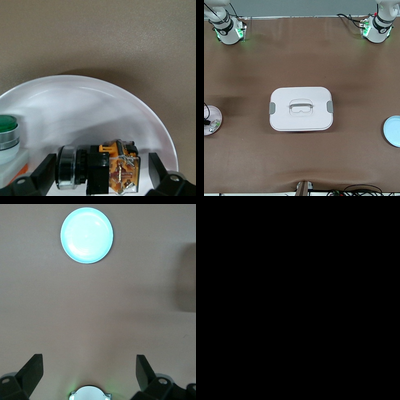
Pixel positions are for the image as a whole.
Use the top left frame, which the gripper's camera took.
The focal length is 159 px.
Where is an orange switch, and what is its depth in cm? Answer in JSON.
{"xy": [97, 170], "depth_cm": 12.7}
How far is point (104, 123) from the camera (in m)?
0.149
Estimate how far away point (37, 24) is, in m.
0.130
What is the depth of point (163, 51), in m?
0.136
